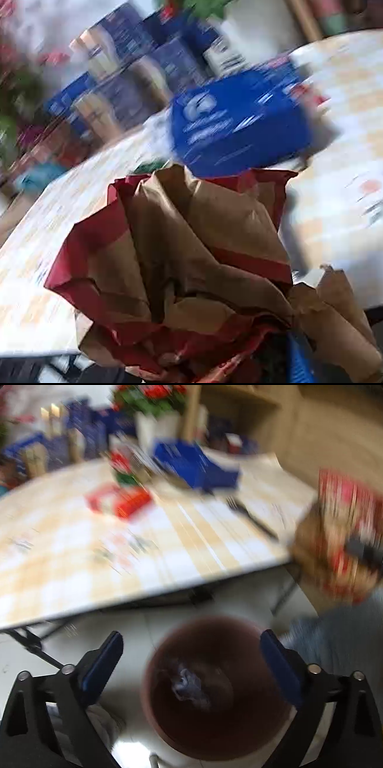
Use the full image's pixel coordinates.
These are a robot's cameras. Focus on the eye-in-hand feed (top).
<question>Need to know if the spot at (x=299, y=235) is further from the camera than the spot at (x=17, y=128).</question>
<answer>No.</answer>
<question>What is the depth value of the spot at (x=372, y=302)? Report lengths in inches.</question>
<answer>Somewhere near 6.5in.</answer>
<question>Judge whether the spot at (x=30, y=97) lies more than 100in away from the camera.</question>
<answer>No.</answer>
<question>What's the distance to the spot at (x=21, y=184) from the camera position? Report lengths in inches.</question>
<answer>38.9in from the camera.</answer>
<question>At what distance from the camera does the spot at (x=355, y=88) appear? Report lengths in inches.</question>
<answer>15.6in from the camera.</answer>
